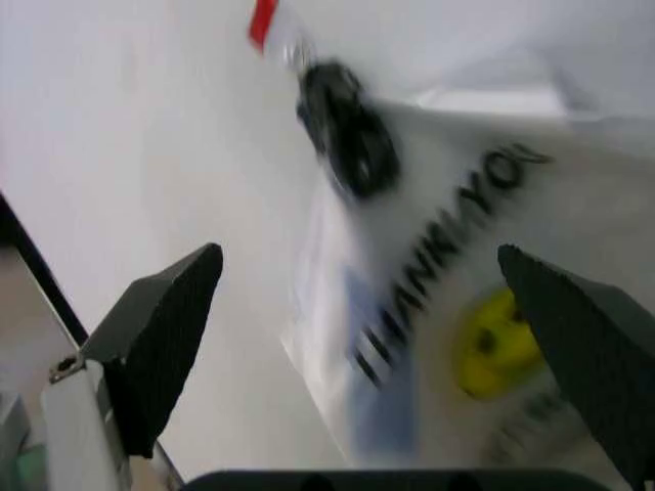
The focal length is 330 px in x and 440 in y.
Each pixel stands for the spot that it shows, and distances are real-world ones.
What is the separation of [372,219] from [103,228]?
600mm

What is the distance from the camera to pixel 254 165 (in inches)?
16.18

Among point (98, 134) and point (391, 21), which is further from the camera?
point (98, 134)

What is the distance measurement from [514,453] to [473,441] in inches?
1.39

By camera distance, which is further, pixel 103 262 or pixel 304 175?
pixel 103 262

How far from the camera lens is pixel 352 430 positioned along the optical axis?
11.14 inches

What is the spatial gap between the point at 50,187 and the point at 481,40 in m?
0.852

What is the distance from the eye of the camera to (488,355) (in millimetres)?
288

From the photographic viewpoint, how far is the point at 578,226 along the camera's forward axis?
236mm

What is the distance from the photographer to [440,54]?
0.896 feet

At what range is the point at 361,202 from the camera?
293mm

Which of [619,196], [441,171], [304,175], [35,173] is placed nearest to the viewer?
[619,196]

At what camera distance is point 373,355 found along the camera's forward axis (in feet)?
0.913

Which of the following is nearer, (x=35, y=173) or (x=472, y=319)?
(x=472, y=319)

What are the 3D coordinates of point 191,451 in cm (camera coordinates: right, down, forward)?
(-29.0, 34.1, 73.9)

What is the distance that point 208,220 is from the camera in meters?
0.487

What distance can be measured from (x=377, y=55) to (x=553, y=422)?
285 mm

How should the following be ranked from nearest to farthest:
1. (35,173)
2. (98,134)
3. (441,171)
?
(441,171) → (98,134) → (35,173)

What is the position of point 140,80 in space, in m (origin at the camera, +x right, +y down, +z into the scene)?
(-0.262, -0.182, 0.479)

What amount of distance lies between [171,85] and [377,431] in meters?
0.414

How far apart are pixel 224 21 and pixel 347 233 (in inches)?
9.52

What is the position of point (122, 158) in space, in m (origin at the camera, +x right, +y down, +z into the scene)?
(-0.335, -0.114, 0.556)

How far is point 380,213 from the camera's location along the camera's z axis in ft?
0.955
